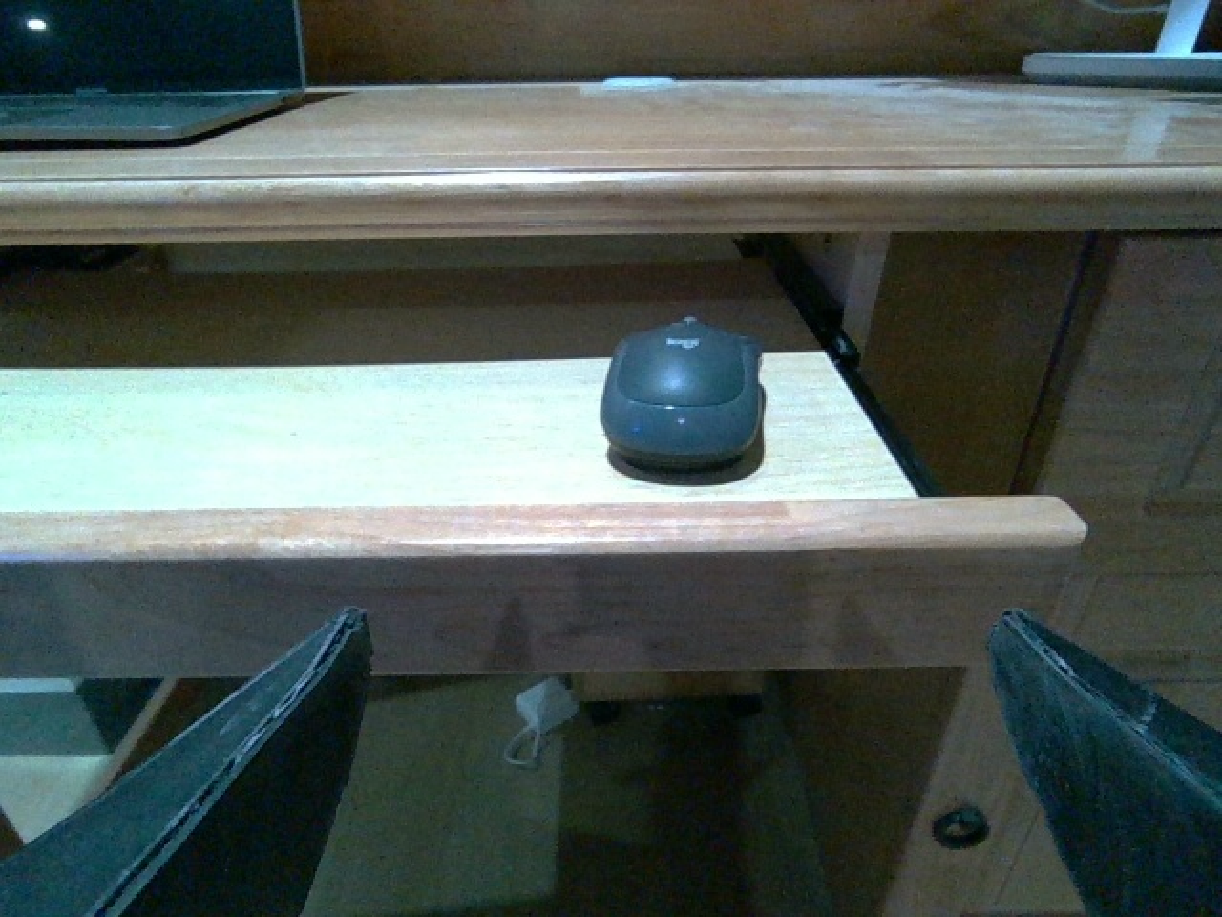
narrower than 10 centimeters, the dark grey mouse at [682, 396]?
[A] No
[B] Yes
[B] Yes
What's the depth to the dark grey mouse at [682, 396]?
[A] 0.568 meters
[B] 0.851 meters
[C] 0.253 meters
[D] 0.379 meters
[C] 0.253 meters
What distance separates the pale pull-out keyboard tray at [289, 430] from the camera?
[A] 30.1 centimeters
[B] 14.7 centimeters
[A] 30.1 centimeters
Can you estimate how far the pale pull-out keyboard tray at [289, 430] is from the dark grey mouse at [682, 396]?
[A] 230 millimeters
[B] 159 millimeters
[B] 159 millimeters
